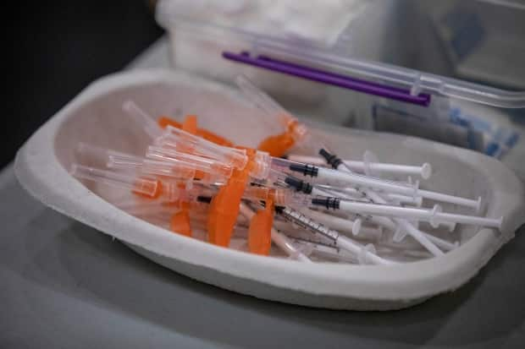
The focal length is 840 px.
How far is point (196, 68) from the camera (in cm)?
50.3
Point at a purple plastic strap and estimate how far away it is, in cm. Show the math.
Location: (329, 79)
Edge pixels: (223, 53), (429, 100)
Size in the image = √((429 − 223)² + (100 − 53)²) = 211 px
Physical size ≈ 11.4 cm
Depth = focal length × physical size / size in the image = 840 × 11.4 / 211 = 45.4 cm
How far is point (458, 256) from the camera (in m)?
0.365
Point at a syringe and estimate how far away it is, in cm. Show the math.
Location: (332, 236)
Edge pixels: (276, 207), (392, 264)
Size in the image = √((392 − 276)² + (264 − 207)²) = 129 px
Physical size ≈ 6.3 cm
Depth = focal length × physical size / size in the image = 840 × 6.3 / 129 = 41.0 cm
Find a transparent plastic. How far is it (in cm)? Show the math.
Location: (201, 147)
Edge pixels: (159, 137), (247, 161)
Size in the image = √((247 − 159)² + (161 − 137)²) = 91 px
Physical size ≈ 4.5 cm
Depth = focal length × physical size / size in the image = 840 × 4.5 / 91 = 41.5 cm
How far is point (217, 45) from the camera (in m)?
0.485
